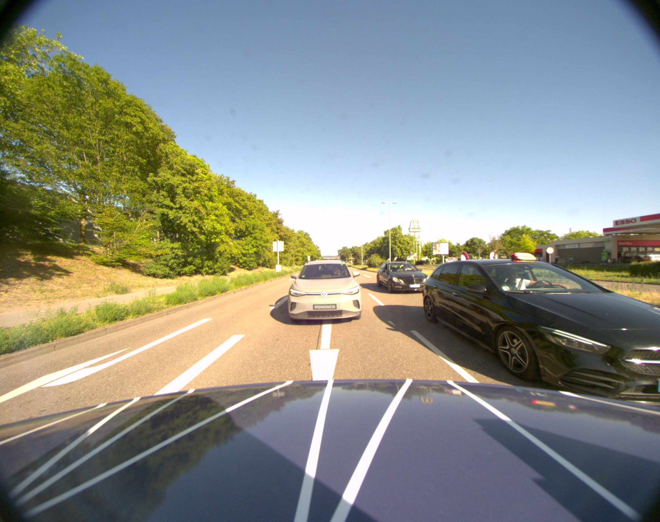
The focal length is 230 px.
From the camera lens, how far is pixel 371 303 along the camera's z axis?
29.6 feet

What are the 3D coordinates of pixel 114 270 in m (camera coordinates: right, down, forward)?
(-12.17, 0.39, 13.05)

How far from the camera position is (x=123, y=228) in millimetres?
14451

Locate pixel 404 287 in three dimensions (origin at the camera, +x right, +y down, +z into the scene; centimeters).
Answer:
(326, 107, 1028)

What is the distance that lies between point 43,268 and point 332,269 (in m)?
13.3

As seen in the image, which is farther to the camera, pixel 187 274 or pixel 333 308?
pixel 187 274

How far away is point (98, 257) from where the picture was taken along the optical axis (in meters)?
13.1

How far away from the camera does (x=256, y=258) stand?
3045 centimetres

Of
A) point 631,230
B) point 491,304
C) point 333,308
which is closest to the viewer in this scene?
point 491,304

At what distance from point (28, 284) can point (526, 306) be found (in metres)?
15.5

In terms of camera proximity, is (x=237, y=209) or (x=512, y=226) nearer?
(x=237, y=209)

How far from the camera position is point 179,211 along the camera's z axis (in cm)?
1479

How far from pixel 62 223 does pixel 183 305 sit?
32.1ft

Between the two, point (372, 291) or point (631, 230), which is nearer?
point (372, 291)

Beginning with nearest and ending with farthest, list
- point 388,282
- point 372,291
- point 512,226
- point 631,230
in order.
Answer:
point 388,282 < point 372,291 < point 631,230 < point 512,226

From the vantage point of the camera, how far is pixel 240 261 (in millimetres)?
29561

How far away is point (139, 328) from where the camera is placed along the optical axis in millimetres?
6496

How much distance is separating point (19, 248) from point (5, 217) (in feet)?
6.84

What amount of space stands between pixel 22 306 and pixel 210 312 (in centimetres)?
575

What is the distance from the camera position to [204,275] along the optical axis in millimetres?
19148

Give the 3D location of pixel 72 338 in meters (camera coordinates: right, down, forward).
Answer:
(-5.42, 1.56, 4.86)

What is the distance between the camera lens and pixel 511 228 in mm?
65428

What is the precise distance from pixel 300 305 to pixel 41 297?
1036 centimetres
